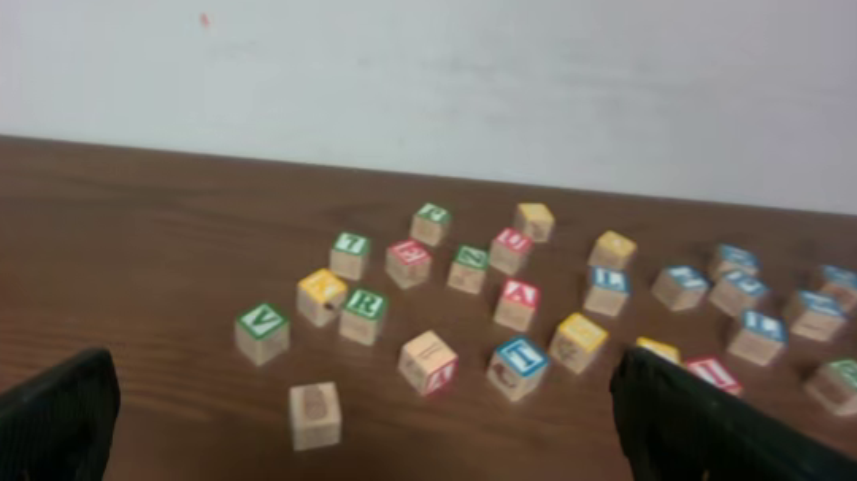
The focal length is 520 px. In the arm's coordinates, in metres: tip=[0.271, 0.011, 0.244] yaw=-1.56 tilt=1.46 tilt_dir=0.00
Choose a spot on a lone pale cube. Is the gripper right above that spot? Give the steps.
Lone pale cube: pixel (315, 413)
Where the gripper would land: below the image
Gap right in the image ≈ -0.006 m
Gap up in the image ≈ 0.142 m
Image right, in the arm's axes = (cos(yaw), sin(yaw)) = (cos(-1.56), sin(-1.56)) = (0.011, -1.000)
Image up, in the arm's axes = (-sin(yaw), cos(yaw)) = (1.000, 0.011)
Move = gap right · image right + gap up · image up = -0.006 · (0.011, -1.000) + 0.142 · (1.000, 0.011) = (0.142, 0.008) m
New position = tip + move = (0.271, 0.011) + (0.142, 0.008) = (0.413, 0.019) m
Distance to move = √(0.142² + 0.008²) = 0.142 m
Lined up (within 0.02 m)? 0.142 ≥ 0.02, so no
